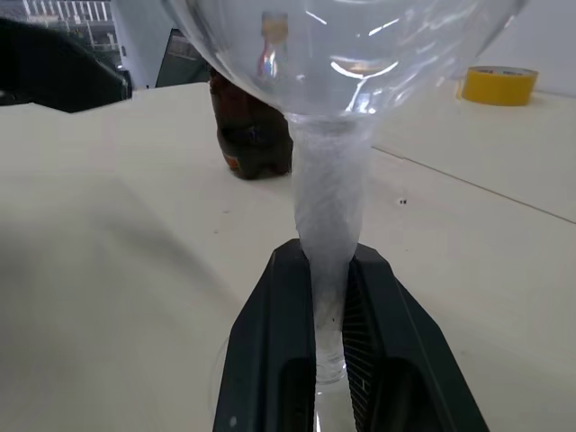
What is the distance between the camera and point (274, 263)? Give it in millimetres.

Around 79 mm.

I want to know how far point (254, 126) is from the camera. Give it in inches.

Somewhere near 10.8 in.

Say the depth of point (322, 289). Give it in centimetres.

I'd estimate 8.0 cm.

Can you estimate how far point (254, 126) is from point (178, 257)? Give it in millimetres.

About 121 mm, straight-line.

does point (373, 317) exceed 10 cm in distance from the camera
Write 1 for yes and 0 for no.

0

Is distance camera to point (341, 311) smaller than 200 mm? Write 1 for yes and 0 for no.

1

